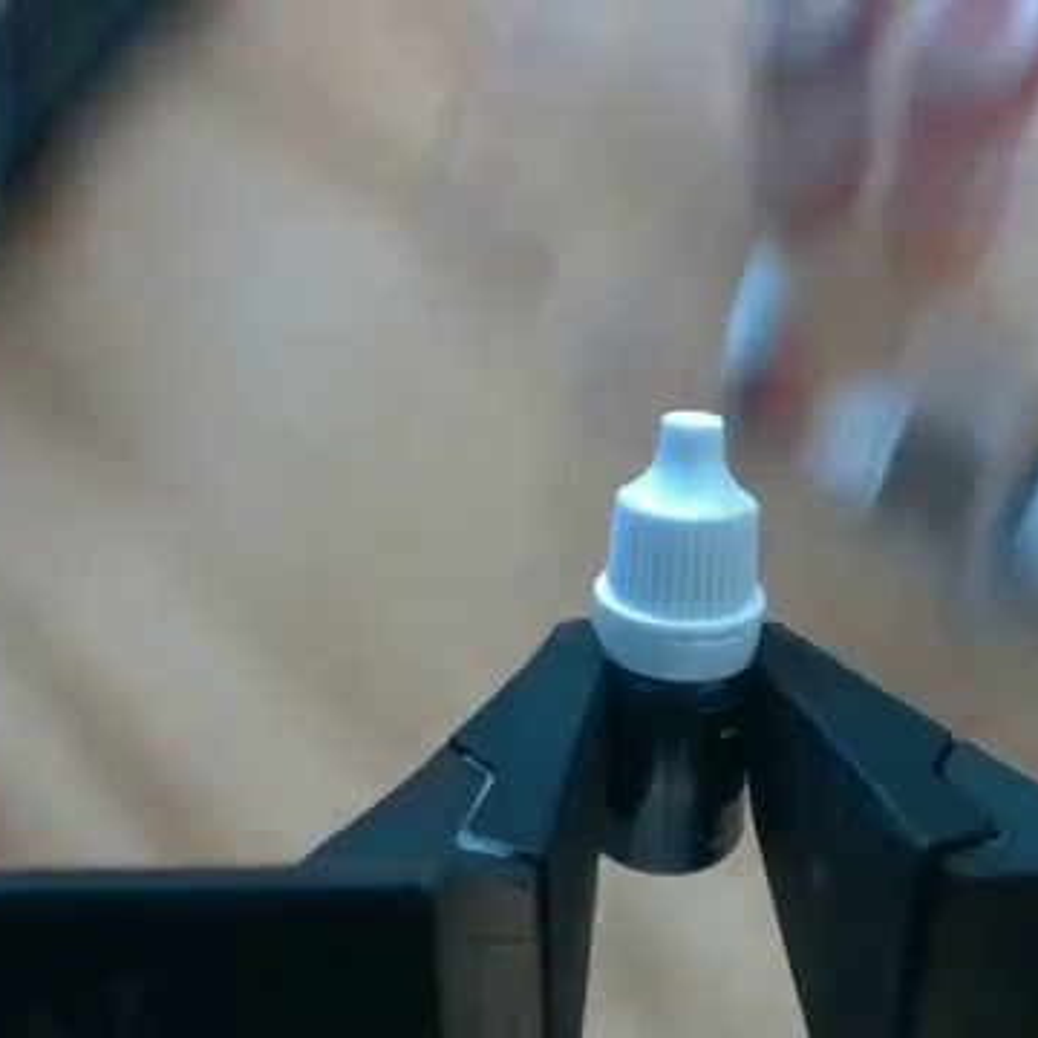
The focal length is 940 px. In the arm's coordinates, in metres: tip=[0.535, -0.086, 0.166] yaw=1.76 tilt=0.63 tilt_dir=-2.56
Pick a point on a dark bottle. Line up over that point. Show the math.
Dark bottle: at (676, 653)
Spot straight below the gripper: (694, 678)
Gap right in the picture: about 0.002 m
Gap up in the picture: about 0.001 m
Picture right, in the arm's axes = (cos(yaw), sin(yaw)) = (cos(1.76), sin(1.76)) = (-0.188, 0.982)
Picture up, in the arm's axes = (-sin(yaw), cos(yaw)) = (-0.982, -0.188)
Move = gap right * picture right + gap up * picture up = 0.002 * (-0.188, 0.982) + 0.001 * (-0.982, -0.188) = (-0.001, 0.002) m
Target = tip + move = (0.535, -0.086) + (-0.001, 0.002) = (0.534, -0.084) m
Distance to move = sqrt((-0.001)^2 + 0.002^2) = 0.002 m
Lined up to begin with (within 0.02 m)? 0.002 < 0.02, so yes
